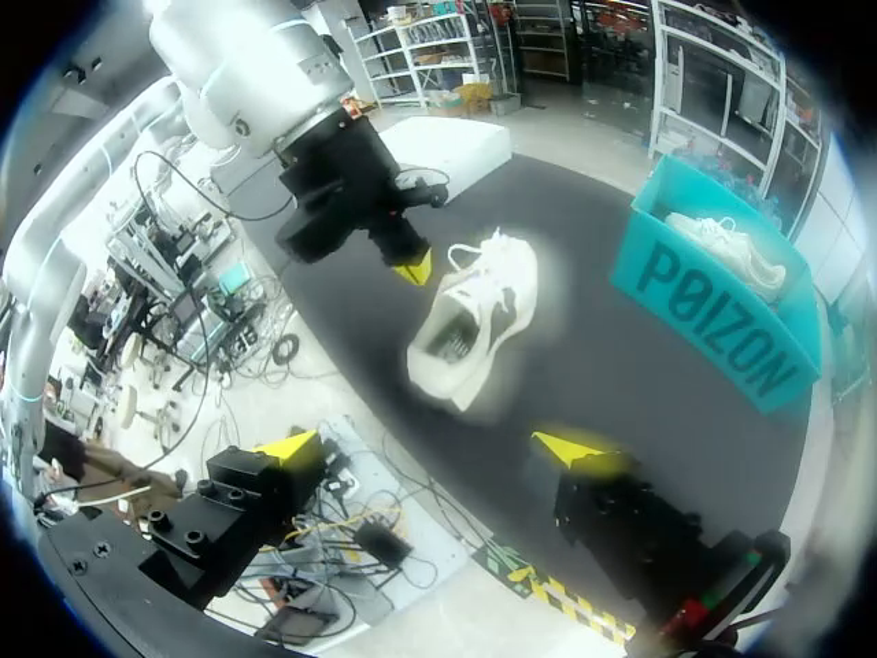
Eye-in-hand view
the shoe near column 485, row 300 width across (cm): 11.7
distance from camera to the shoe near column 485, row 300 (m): 0.332
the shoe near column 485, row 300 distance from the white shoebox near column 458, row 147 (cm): 44.6
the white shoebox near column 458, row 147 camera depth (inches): 22.0
